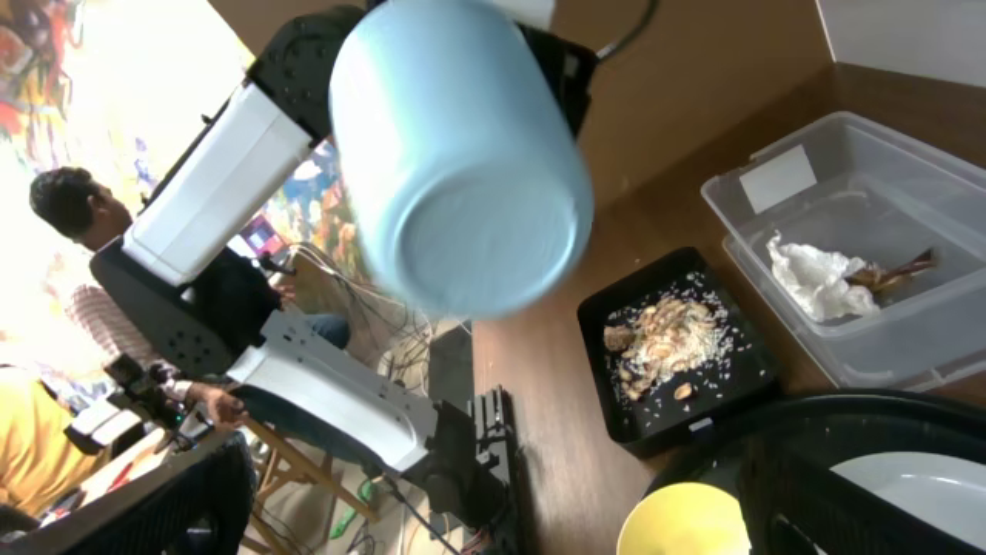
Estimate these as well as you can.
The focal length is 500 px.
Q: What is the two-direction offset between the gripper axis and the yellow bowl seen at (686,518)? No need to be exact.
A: The alignment correction needed for the yellow bowl seen at (686,518) in the gripper's own frame is 17 centimeters to the right and 30 centimeters down.
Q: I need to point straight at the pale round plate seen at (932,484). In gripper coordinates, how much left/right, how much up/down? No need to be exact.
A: Shift 33 centimeters to the right and 22 centimeters down.
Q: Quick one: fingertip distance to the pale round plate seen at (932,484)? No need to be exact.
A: Looks like 45 centimeters.
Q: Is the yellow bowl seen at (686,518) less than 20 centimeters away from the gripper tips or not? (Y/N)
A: N.
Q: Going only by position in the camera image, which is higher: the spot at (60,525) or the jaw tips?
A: The jaw tips are higher in the camera image.
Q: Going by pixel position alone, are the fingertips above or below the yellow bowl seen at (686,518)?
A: The fingertips appear above the yellow bowl seen at (686,518) in the photo.
